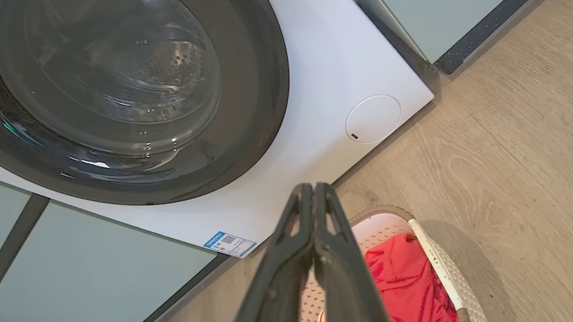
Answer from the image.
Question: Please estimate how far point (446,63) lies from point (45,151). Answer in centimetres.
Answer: 71.6 centimetres

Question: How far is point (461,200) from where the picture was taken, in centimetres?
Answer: 53.2 centimetres

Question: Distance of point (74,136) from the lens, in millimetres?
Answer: 555 millimetres

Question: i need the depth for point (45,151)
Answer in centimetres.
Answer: 54.3 centimetres

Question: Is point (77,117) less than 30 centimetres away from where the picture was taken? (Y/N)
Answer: N

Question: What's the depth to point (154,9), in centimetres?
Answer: 44.7 centimetres

